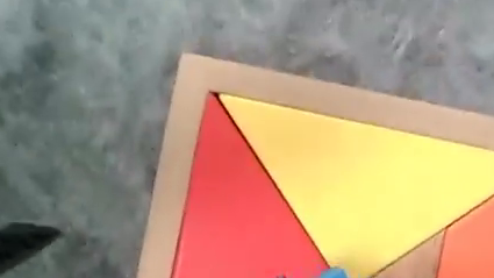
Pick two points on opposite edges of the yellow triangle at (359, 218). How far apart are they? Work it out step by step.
Physical span ~ 4.5 cm
Edges: (348, 274), (378, 127)
Span in pixels = sqrt((378 - 348)**2 + (274 - 127)**2) = 150 px
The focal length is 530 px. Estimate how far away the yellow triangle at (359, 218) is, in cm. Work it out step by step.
Distance from the camera = focal length * physical span / span in pixels = 530 * 4.5 / 150 = 15.9 cm
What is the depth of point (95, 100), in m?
0.16
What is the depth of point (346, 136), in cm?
15.9
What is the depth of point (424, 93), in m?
0.16
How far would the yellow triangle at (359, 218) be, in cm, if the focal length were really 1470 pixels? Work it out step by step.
Distance from the camera = focal length * physical span / span in pixels = 1470 * 4.5 / 150 = 44.1 cm
